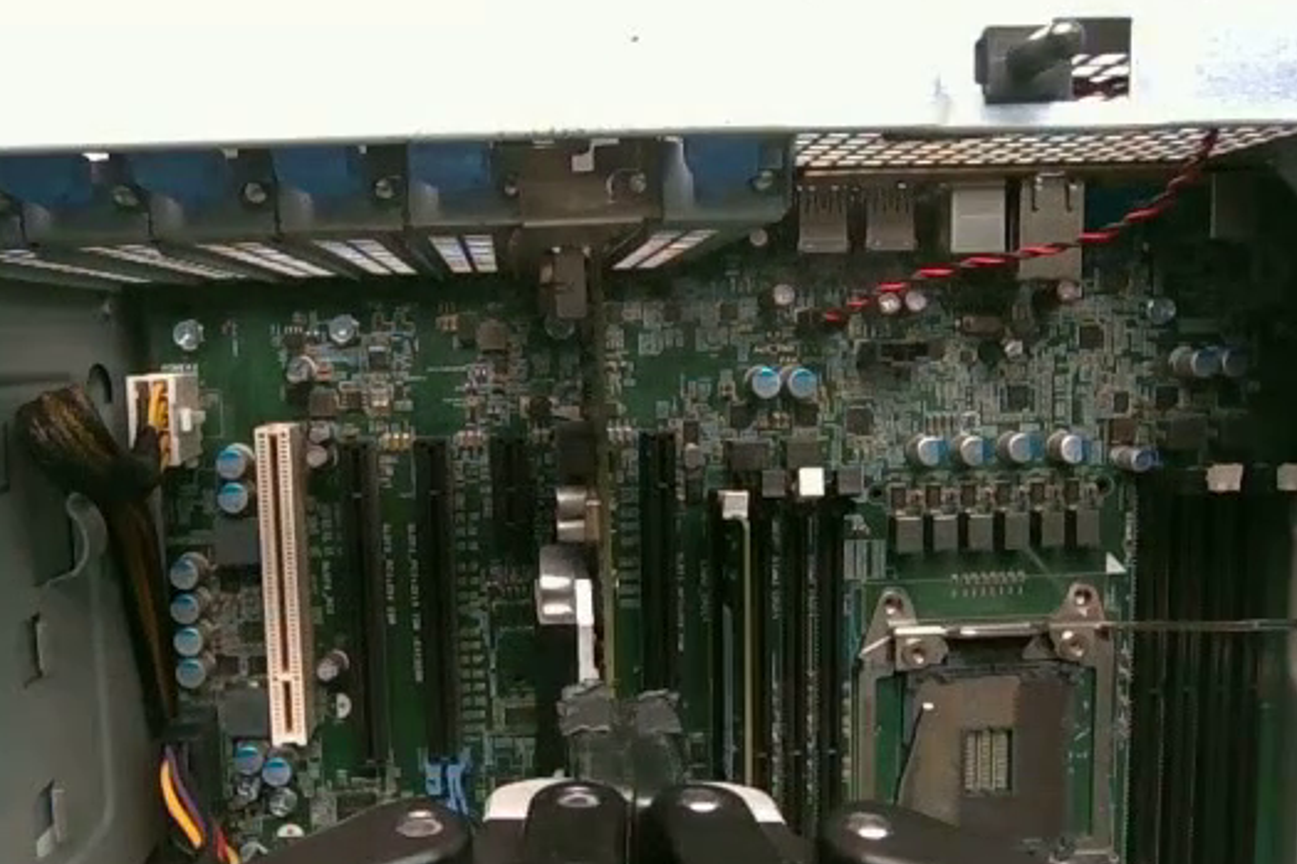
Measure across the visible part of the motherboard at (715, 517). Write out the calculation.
Actual size ≈ 28.3 cm
Edges: (165, 498), (1164, 534)
Apparent size = √((1164 − 165)² + (534 − 498)²) = 1000 px
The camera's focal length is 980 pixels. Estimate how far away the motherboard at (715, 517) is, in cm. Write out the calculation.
Depth = focal length × actual size / apparent size = 980 × 28.3 / 1000 = 27.7 cm
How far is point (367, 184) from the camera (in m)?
0.154
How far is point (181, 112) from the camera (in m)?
0.113
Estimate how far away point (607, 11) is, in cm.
11.5
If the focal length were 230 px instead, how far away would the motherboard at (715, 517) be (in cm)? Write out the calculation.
Depth = focal length × actual size / apparent size = 230 × 28.3 / 1000 = 6.5 cm
